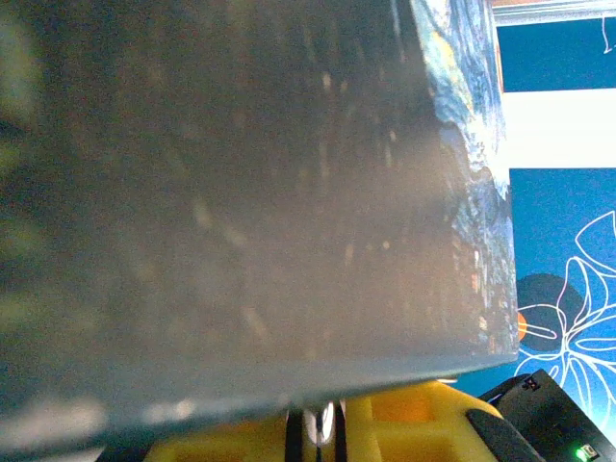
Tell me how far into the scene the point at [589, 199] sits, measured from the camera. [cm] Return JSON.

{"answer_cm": 52.8}

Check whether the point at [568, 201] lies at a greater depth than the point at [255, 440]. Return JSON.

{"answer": true}

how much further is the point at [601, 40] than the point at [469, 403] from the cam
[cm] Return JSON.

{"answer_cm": 46.3}

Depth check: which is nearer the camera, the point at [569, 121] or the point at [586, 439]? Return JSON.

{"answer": "point at [586, 439]"}

